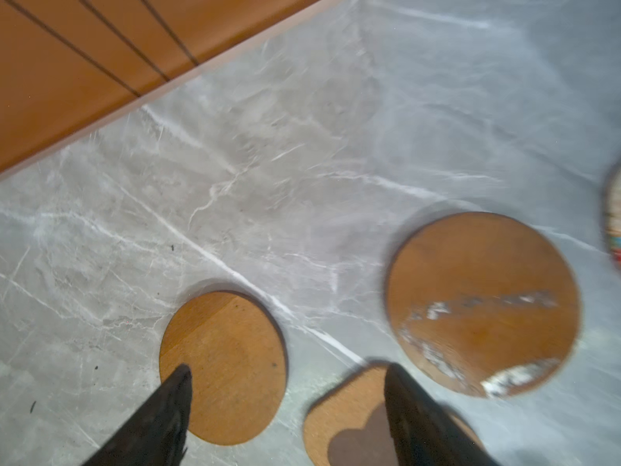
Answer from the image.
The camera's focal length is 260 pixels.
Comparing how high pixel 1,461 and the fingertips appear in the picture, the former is lower.
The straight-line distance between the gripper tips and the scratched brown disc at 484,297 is 14.6 cm.
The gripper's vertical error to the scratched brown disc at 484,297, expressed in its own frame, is 2.3 cm down.
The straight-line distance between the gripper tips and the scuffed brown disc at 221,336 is 13.0 cm.
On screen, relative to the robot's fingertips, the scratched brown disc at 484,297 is higher.
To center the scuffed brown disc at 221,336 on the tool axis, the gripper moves 5.2 cm left and 7.7 cm down.
